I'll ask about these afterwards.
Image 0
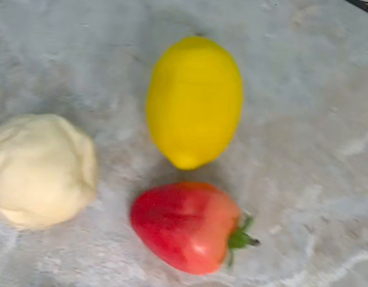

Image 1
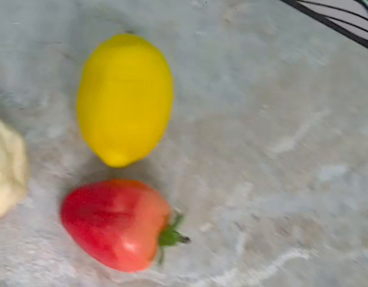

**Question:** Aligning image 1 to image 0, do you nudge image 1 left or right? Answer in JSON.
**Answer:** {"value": "right"}

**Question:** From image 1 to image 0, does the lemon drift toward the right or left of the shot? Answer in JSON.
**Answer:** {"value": "right"}

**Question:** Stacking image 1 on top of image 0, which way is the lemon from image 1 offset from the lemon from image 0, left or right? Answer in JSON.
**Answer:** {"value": "left"}

